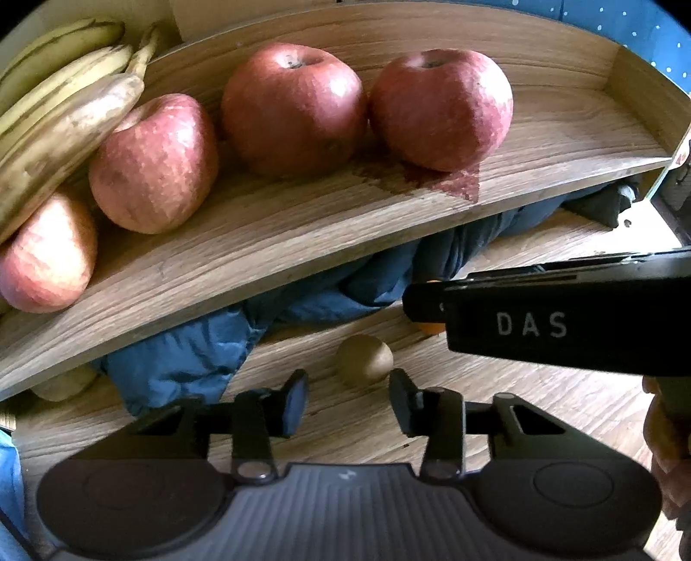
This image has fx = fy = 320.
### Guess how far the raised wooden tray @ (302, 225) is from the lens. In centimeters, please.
Approximately 13.7 centimeters

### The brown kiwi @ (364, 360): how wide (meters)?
Approximately 0.032 meters

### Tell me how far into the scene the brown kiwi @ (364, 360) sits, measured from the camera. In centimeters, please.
Approximately 15.7 centimeters

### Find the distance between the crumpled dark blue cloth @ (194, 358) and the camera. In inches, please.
Approximately 5.8 inches

